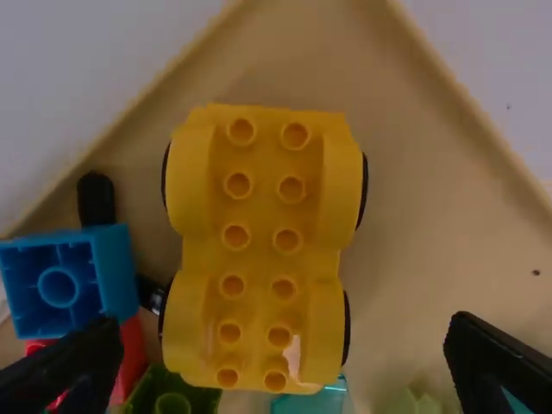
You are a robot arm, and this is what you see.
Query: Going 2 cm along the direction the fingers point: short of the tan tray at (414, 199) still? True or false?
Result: True.
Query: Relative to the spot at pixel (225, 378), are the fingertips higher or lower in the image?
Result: Higher.
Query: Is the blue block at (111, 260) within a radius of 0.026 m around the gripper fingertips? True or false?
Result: False.
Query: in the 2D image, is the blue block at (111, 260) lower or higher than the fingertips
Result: Higher.
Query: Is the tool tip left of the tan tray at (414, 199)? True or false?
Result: True.
